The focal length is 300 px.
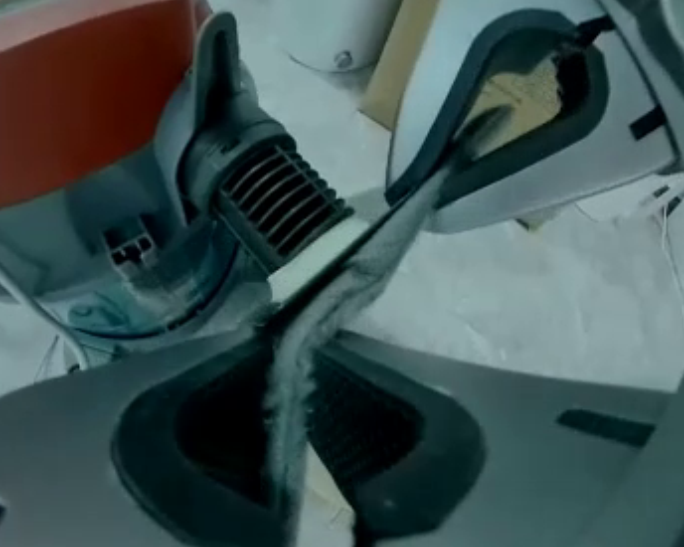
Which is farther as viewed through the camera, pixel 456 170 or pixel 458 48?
pixel 456 170

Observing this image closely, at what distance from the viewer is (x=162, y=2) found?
0.071 metres

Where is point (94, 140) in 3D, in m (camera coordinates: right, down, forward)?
(-0.098, -0.047, 0.086)

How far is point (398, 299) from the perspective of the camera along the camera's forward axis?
0.563 metres

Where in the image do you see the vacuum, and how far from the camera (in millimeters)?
(30, 74), 51 millimeters

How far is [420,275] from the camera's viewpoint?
59.5cm

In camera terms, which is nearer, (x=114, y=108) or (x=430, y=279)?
(x=114, y=108)

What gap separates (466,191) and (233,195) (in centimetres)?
9.0

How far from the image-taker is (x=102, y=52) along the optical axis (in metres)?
0.065

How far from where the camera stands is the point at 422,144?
0.340 ft

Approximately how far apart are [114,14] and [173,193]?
0.275 ft

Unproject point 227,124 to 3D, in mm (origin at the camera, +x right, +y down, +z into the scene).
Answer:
(-48, -62, 111)

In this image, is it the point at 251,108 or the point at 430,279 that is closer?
the point at 251,108

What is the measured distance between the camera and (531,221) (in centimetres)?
71.9

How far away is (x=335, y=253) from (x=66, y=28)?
12.7 cm

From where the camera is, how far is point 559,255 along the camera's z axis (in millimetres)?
749

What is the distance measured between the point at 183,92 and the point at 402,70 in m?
0.636

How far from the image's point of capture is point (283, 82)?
682 millimetres
